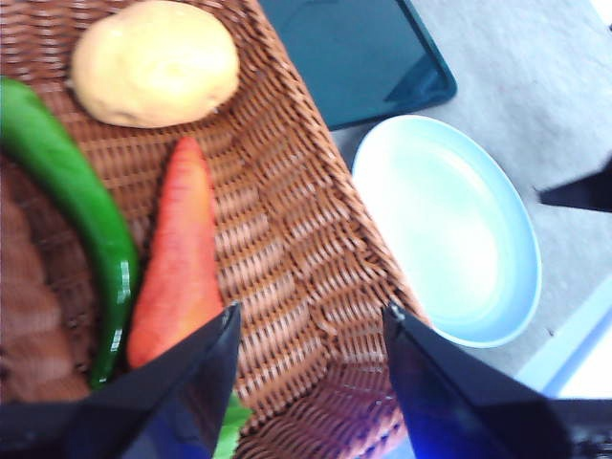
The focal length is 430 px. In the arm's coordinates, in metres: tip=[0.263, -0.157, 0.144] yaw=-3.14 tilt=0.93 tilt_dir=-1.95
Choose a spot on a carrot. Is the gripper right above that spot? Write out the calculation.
Carrot: at (177, 269)
Spot straight below the gripper: (207, 379)
Offset right in the picture ≈ -0.029 m
Offset up in the picture ≈ 0.045 m
Picture right, in the arm's axes = (cos(yaw), sin(yaw)) = (cos(-3.14), sin(-3.14)) = (-1.000, -0.002)
Picture up, in the arm's axes = (-sin(yaw), cos(yaw)) = (0.002, -1.000)
Move = offset right * picture right + offset up * picture up = -0.029 * (-1.000, -0.002) + 0.045 * (0.002, -1.000) = (0.029, -0.045) m
Goal = tip + move = (0.263, -0.157) + (0.029, -0.045) = (0.292, -0.202) m
Distance to move = sqrt(0.029^2 + (-0.045)^2) = 0.054 m
Lined up (within 0.02 m)? 0.054 >= 0.02, so no
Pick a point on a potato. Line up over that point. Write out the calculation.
Potato: at (155, 62)
Spot straight below the gripper: (207, 379)
Offset right in the picture ≈ -0.060 m
Offset up in the picture ≈ 0.140 m
Picture right, in the arm's axes = (cos(yaw), sin(yaw)) = (cos(-3.14), sin(-3.14)) = (-1.000, -0.002)
Picture up, in the arm's axes = (-sin(yaw), cos(yaw)) = (0.002, -1.000)
Move = offset right * picture right + offset up * picture up = -0.060 * (-1.000, -0.002) + 0.140 * (0.002, -1.000) = (0.060, -0.140) m
Goal = tip + move = (0.263, -0.157) + (0.060, -0.140) = (0.323, -0.297) m
Distance to move = sqrt(0.060^2 + (-0.140)^2) = 0.152 m
Lined up to begin with (within 0.02 m)? 0.152 >= 0.02, so no
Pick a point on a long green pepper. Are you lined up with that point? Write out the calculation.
Long green pepper: at (81, 205)
Spot straight below the gripper: (207, 379)
Offset right in the picture ≈ -0.077 m
Offset up in the picture ≈ 0.069 m
Picture right, in the arm's axes = (cos(yaw), sin(yaw)) = (cos(-3.14), sin(-3.14)) = (-1.000, -0.002)
Picture up, in the arm's axes = (-sin(yaw), cos(yaw)) = (0.002, -1.000)
Move = offset right * picture right + offset up * picture up = -0.077 * (-1.000, -0.002) + 0.069 * (0.002, -1.000) = (0.077, -0.069) m
Goal = tip + move = (0.263, -0.157) + (0.077, -0.069) = (0.340, -0.226) m
Distance to move = sqrt(0.077^2 + (-0.069)^2) = 0.103 m
Lined up (within 0.02 m)? 0.103 >= 0.02, so no
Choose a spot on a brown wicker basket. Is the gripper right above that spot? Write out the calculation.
Brown wicker basket: at (288, 259)
Spot straight below the gripper: (207, 379)
Offset right in the picture ≈ 0.042 m
Offset up in the picture ≈ 0.076 m
Picture right, in the arm's axes = (cos(yaw), sin(yaw)) = (cos(-3.14), sin(-3.14)) = (-1.000, -0.002)
Picture up, in the arm's axes = (-sin(yaw), cos(yaw)) = (0.002, -1.000)
Move = offset right * picture right + offset up * picture up = 0.042 * (-1.000, -0.002) + 0.076 * (0.002, -1.000) = (-0.042, -0.076) m
Goal = tip + move = (0.263, -0.157) + (-0.042, -0.076) = (0.221, -0.233) m
Distance to move = sqrt((-0.042)^2 + (-0.076)^2) = 0.087 m
Lined up (within 0.02 m)? 0.087 >= 0.02, so no
